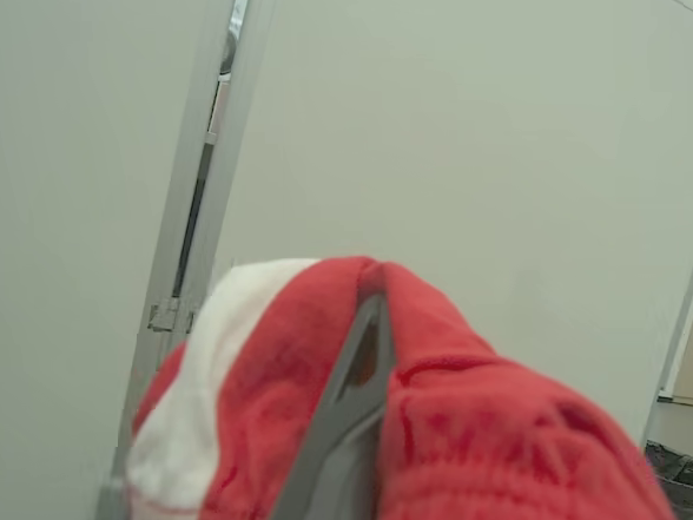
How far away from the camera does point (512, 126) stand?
989 mm

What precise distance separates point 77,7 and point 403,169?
19.88 inches

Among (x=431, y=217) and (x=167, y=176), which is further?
(x=431, y=217)

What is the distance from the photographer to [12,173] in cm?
75.9

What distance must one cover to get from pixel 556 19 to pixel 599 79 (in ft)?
0.457

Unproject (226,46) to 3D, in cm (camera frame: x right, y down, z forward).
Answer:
(-16.7, -29.9, 82.2)

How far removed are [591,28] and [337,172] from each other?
0.545 meters

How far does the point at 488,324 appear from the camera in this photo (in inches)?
40.49

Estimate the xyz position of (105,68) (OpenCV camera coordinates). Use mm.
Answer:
(-316, -251, 776)

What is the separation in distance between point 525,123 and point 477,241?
0.730 ft

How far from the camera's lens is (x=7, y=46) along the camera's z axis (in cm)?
73.5

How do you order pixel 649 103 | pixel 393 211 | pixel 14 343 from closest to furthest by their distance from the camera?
pixel 14 343
pixel 393 211
pixel 649 103

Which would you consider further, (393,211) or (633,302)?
(633,302)

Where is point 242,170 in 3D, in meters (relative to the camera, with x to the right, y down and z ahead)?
(-0.151, -0.130, 0.853)

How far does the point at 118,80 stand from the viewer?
0.783m

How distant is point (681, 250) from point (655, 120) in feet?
0.921

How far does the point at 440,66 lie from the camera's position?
930 millimetres

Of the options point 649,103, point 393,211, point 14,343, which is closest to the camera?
point 14,343

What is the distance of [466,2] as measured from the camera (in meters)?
0.930

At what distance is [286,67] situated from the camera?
85.3 centimetres

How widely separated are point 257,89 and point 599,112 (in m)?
0.630

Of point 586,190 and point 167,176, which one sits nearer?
point 167,176

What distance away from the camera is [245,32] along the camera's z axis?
82.8 cm
